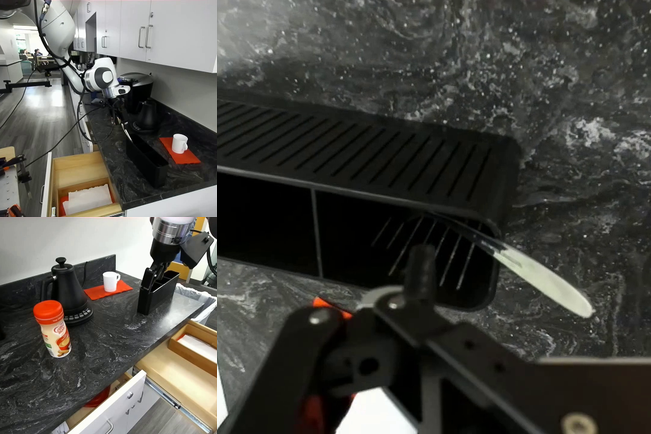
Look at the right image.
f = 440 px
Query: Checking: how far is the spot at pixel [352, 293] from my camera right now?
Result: Looks like 42.4 cm.
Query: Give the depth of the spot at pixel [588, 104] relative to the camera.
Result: Approximately 26.8 cm.
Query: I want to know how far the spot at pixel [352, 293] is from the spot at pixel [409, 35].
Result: approx 24.3 cm
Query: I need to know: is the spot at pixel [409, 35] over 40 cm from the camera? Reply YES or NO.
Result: NO
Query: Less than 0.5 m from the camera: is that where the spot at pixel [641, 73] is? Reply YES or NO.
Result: YES
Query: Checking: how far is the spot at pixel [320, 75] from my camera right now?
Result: Roughly 31.2 cm from the viewpoint.
